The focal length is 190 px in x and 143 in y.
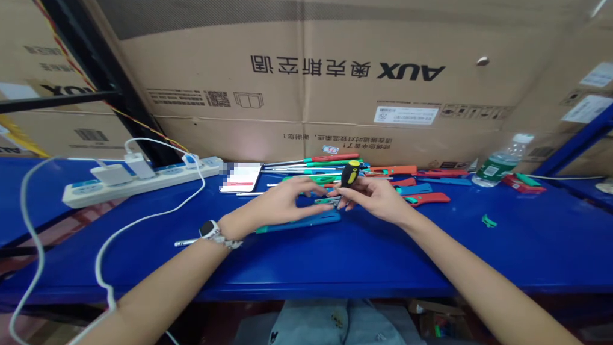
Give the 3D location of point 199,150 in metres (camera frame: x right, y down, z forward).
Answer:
(-0.288, -0.079, 0.571)

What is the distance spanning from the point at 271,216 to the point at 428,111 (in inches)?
17.99

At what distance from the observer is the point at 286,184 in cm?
31.9

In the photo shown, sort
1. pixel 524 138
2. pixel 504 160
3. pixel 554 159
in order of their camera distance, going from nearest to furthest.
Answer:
pixel 524 138, pixel 504 160, pixel 554 159

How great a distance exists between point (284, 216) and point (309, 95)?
1.133 ft

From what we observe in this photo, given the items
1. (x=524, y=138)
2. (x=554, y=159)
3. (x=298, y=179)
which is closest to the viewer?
(x=298, y=179)

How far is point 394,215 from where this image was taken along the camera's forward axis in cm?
26.3

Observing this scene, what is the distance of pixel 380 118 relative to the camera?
452 millimetres

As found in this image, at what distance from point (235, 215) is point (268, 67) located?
0.373 meters

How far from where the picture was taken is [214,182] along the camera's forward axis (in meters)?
0.532

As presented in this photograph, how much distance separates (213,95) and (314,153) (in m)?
0.283

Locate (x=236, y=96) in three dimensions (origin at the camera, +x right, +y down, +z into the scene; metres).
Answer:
(-0.148, -0.219, 0.451)

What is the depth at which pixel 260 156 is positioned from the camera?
565mm

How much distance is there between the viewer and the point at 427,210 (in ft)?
1.440

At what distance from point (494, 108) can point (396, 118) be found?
22.5cm

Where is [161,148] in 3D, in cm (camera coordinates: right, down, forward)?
(-37.4, -8.0, 55.9)

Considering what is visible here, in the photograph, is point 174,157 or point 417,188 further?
point 174,157

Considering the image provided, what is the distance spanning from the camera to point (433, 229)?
0.801 feet

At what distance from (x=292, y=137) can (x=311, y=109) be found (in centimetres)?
10.3

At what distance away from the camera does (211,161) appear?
0.546 meters

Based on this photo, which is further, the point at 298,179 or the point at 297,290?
the point at 297,290

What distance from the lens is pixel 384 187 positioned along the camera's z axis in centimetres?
28.4
